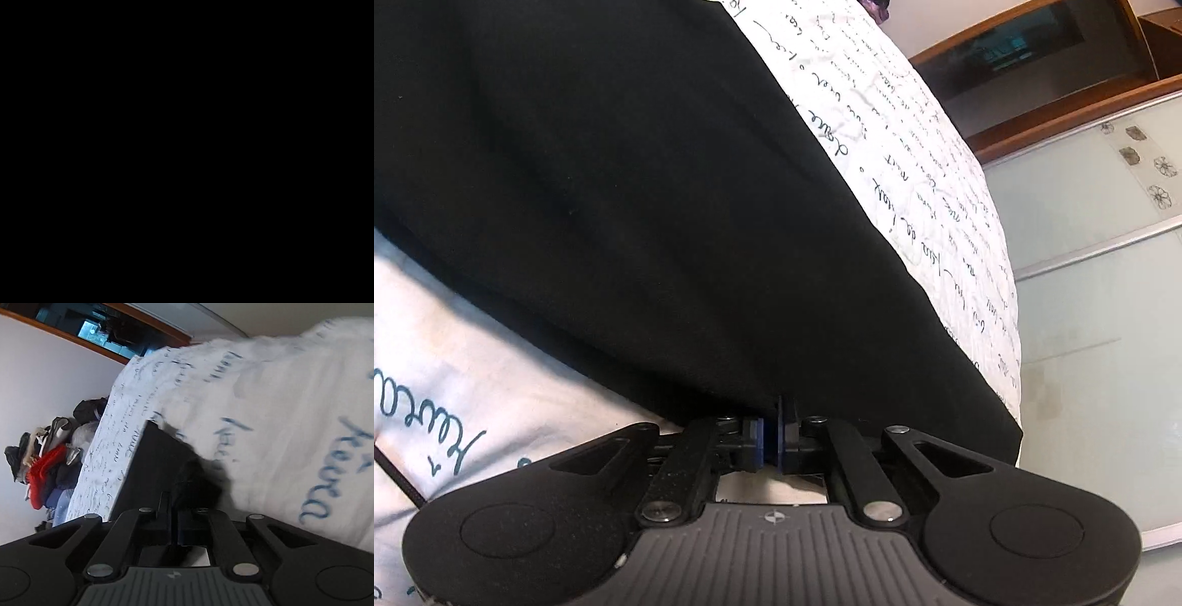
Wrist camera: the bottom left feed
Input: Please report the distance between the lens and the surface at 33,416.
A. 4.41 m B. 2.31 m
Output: B.
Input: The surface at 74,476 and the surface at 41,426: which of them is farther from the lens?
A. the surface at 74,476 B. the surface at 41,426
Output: B.
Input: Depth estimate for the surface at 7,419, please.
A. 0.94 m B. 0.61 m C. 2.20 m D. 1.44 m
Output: C.
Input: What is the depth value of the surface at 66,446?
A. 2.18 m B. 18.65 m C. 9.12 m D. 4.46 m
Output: A.
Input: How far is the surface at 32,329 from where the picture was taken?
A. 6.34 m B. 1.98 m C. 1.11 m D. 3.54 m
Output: B.
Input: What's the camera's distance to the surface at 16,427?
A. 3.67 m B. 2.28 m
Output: B.
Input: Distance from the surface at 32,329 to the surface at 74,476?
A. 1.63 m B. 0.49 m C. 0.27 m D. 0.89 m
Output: A.
